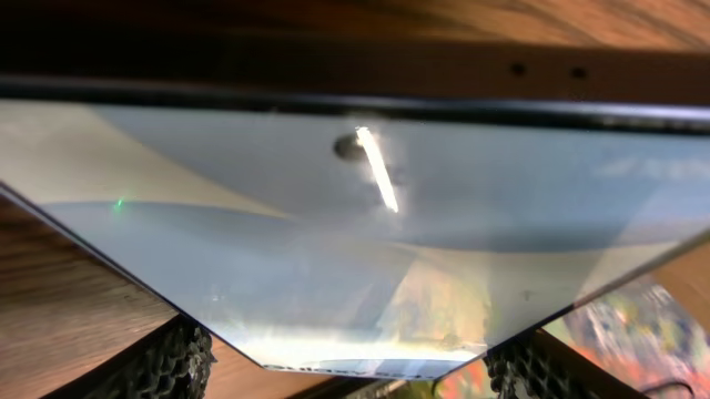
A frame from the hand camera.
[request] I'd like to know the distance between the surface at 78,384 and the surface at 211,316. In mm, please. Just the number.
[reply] 27
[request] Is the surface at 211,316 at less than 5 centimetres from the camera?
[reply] No.
